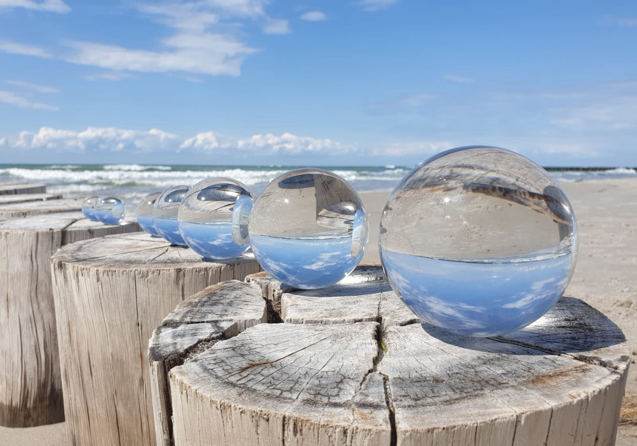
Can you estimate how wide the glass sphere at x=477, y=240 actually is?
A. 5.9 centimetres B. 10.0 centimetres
B.
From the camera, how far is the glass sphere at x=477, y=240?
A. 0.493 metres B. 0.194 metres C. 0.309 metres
C.
